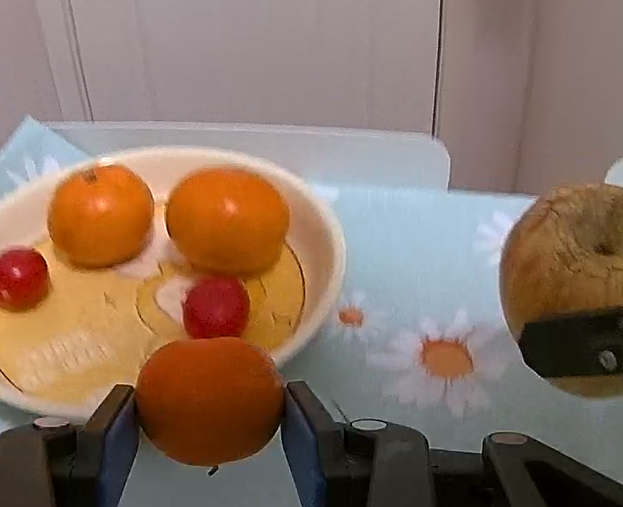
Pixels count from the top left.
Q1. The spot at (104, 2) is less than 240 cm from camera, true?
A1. Yes.

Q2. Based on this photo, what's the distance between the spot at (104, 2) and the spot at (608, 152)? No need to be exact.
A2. Approx. 100 cm.

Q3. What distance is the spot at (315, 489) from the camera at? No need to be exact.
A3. Approx. 10 cm.

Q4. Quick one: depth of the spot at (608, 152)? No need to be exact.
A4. Approx. 81 cm.

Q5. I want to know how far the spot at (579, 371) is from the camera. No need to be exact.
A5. Approx. 17 cm.

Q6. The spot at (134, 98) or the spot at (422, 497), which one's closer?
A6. The spot at (422, 497).

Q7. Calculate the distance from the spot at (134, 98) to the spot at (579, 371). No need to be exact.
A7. Approx. 132 cm.

